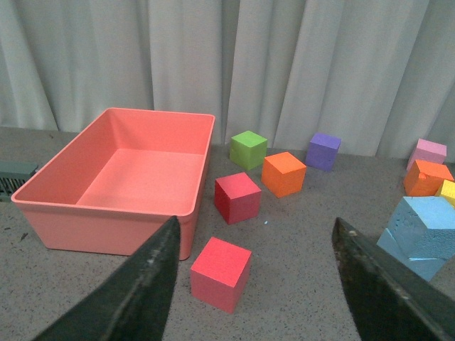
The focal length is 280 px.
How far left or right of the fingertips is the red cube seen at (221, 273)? 1.7 cm left to line up with the red cube seen at (221, 273).
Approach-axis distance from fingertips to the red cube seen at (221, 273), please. About 15.6 cm along the axis.
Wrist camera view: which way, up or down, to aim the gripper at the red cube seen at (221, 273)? Go down to aim at the red cube seen at (221, 273).
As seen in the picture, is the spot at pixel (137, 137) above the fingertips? Yes.
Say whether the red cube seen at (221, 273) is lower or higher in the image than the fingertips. In the image, the red cube seen at (221, 273) appears lower than the fingertips.
